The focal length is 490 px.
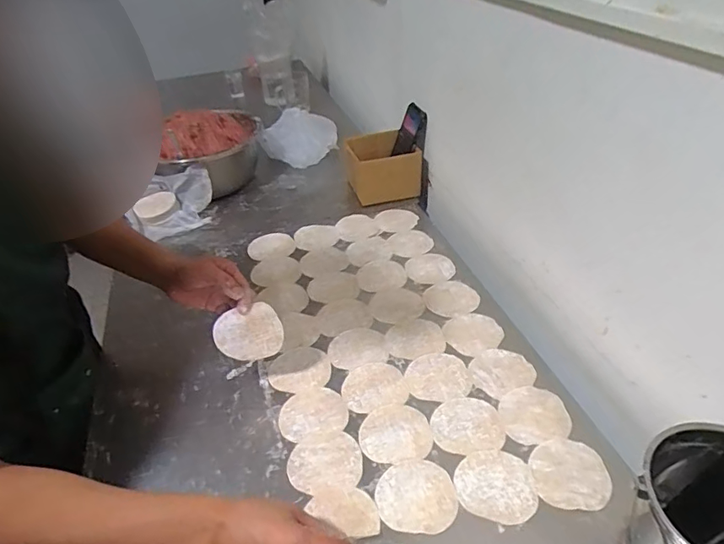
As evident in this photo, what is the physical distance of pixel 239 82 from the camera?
5.454 ft

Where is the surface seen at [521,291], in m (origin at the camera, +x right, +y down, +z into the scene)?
(0.245, 0.029, 0.756)

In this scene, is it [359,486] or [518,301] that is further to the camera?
[518,301]

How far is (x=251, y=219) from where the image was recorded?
40.23 inches

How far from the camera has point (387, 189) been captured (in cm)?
101.4

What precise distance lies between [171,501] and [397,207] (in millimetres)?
695

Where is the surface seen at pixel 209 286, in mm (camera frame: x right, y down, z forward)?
(-195, 19, 629)

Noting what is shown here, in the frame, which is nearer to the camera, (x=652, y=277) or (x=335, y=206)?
(x=652, y=277)

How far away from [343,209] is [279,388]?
0.451 m

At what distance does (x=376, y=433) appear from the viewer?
0.605 metres

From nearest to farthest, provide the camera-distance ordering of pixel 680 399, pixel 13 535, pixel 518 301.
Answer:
pixel 13 535, pixel 680 399, pixel 518 301

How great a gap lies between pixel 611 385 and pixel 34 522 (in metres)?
0.620

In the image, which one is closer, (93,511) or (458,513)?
(93,511)

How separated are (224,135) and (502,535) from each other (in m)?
0.992

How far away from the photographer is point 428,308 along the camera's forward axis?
0.773 m

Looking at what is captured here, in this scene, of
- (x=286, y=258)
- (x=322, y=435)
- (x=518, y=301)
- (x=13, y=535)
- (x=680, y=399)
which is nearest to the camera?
(x=13, y=535)

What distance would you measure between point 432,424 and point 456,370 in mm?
92

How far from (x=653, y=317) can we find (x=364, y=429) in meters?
0.357

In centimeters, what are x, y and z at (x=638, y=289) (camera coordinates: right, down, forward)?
(31.0, 1.9, 55.1)

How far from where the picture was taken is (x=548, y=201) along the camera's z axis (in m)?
0.679

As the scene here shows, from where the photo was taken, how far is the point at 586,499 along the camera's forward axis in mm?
525

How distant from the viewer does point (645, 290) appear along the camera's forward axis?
21.42 inches

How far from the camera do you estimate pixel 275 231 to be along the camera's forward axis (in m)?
0.957
